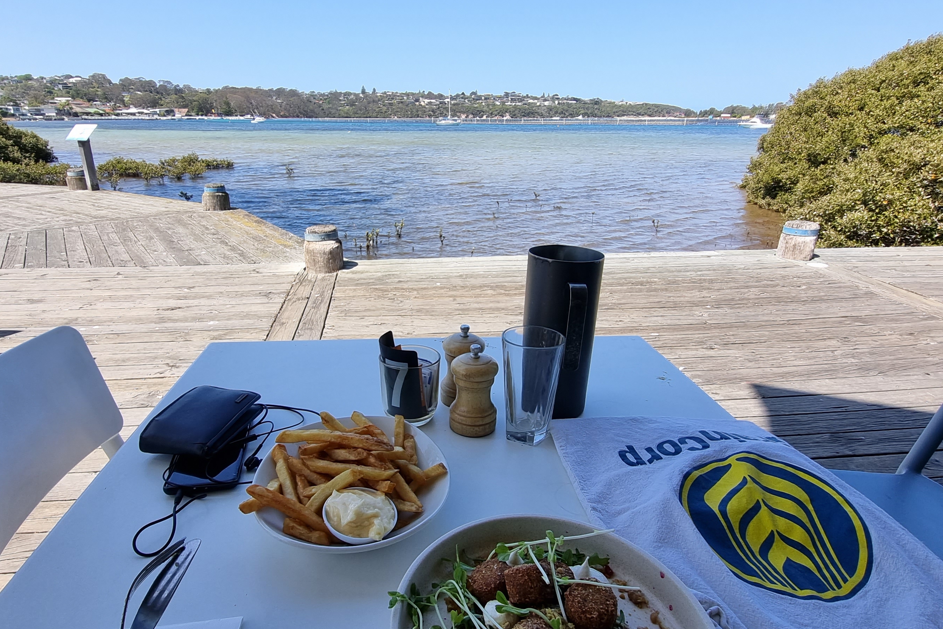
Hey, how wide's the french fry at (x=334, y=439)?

1.1 centimetres

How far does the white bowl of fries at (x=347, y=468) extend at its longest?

17.4 centimetres

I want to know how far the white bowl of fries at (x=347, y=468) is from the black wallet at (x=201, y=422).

15.9 centimetres

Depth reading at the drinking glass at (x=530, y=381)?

64.5 centimetres

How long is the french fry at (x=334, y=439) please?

9.8 centimetres

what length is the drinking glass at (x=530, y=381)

11.5 centimetres

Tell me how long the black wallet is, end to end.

11.8 centimetres

